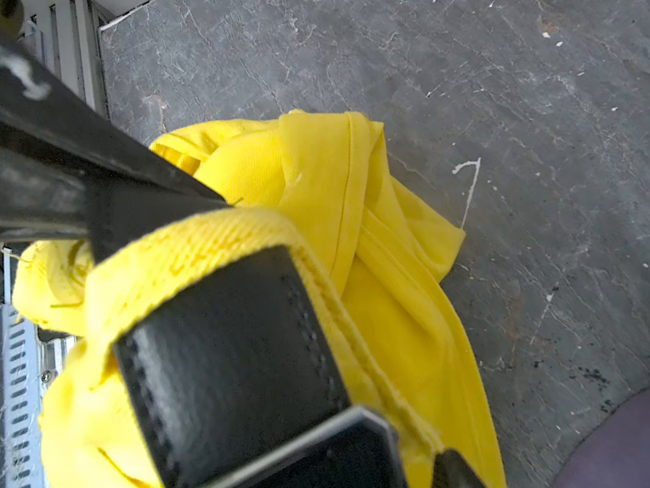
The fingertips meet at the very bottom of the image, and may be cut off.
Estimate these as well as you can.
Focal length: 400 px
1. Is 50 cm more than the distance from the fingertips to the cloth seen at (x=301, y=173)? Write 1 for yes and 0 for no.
1
